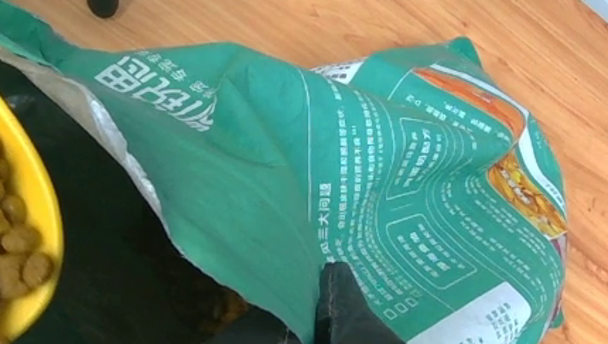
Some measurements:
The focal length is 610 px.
**Question:** So is the spot at (344, 300) further from the camera than 200 mm, would you say?
**Answer:** No.

**Question:** So is the spot at (218, 196) further from the camera than 200 mm, would you say?
**Answer:** No.

**Question:** So is the spot at (170, 205) further from the camera than 60 mm, would you say?
**Answer:** Yes.

**Question:** So is the spot at (335, 37) further from the camera than 250 mm, would you say?
**Answer:** Yes.

**Question:** So is the spot at (222, 228) further from the camera than 300 mm, would you say?
**Answer:** No.

